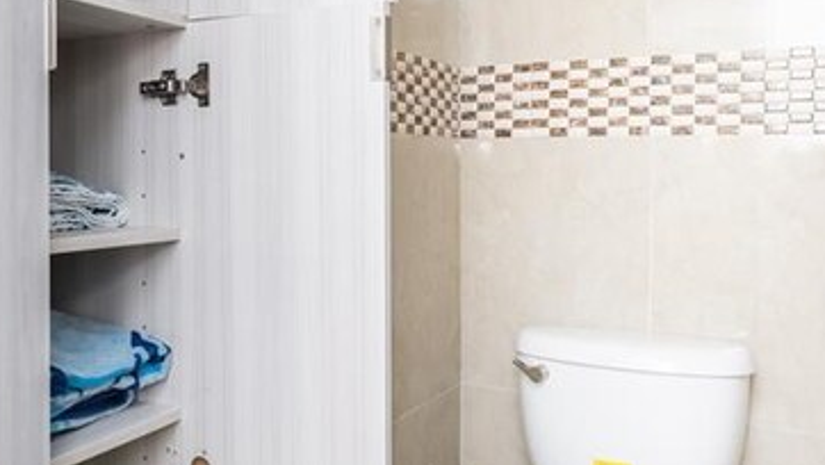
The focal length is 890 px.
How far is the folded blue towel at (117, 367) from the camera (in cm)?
127.1
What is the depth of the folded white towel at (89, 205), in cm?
129.8
